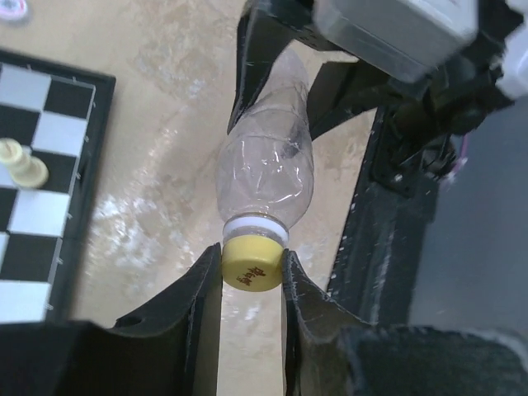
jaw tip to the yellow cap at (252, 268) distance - 0.014 metres
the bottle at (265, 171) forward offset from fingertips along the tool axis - 0.037 metres
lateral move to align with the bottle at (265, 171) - 0.006 metres to the right
